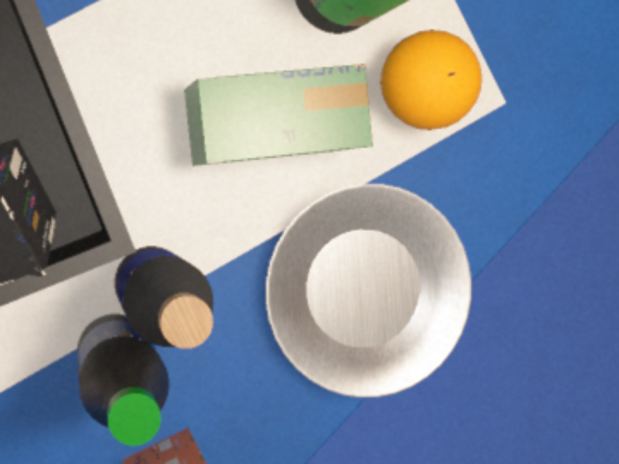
What's the distance from my viewpoint to point 446,193?
0.818 metres
If I'm looking through this camera, how far away is the plate near 368,291?
0.800 metres
Given the bottle near 164,298 and the box near 277,114, return the one farther from the camera.
the box
What depth does the camera see point 0,85 at?
0.716 metres
